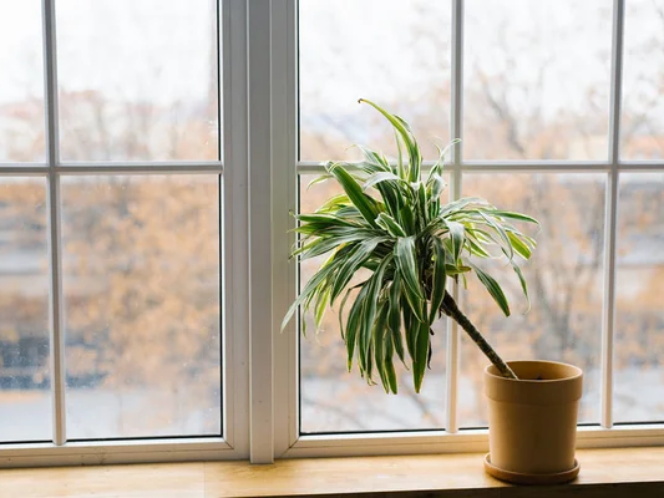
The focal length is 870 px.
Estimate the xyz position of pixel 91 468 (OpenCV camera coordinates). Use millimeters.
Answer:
(-612, 559, 2227)

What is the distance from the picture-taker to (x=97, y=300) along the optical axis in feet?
7.34

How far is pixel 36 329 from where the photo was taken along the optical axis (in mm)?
2233

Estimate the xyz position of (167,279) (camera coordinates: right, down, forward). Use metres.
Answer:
(-0.42, 0.08, 2.25)

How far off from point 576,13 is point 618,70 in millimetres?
187

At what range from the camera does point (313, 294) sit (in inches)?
78.7

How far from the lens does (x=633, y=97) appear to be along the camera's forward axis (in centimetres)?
232

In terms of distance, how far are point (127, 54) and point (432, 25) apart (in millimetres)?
779

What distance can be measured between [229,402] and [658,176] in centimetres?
129

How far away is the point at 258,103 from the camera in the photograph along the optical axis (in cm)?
215

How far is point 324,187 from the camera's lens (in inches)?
89.4

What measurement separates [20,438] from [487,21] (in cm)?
162

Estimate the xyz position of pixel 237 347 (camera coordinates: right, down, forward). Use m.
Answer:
(-0.24, 0.26, 2.26)

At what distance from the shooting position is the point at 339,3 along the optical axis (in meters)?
2.23

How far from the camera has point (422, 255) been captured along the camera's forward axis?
1972 mm

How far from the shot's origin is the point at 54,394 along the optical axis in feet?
7.32

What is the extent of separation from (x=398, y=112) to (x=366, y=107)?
82 mm

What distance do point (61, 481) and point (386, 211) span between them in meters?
1.03
